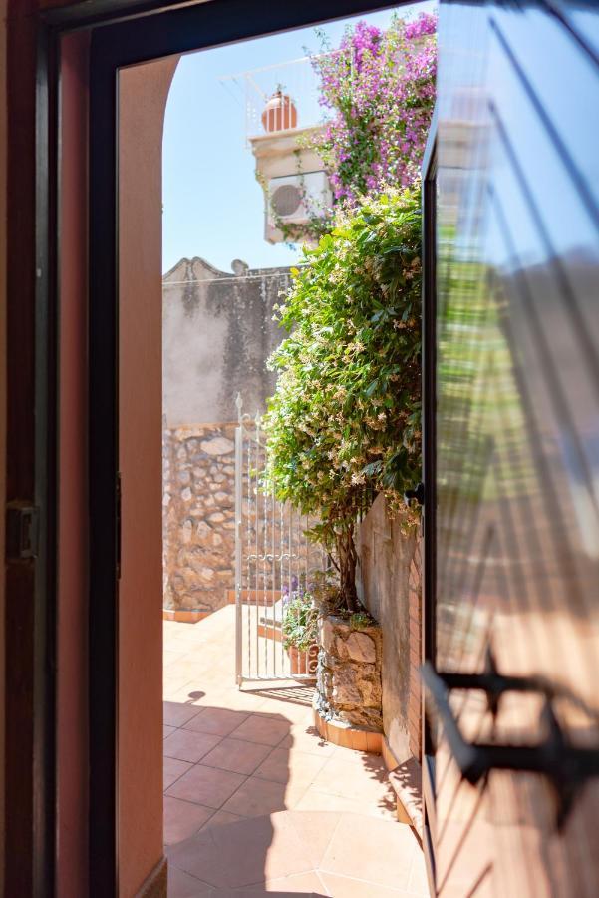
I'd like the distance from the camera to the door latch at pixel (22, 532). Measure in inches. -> It's about 70.7 in away.
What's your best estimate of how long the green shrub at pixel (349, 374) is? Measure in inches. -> Approximately 73.4 in.
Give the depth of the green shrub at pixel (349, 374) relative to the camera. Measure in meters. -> Approximately 3.437 m.
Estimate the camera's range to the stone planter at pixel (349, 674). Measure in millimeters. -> Looks like 3823 mm.
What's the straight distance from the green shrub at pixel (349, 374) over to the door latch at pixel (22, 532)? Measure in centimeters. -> About 193.7 cm.
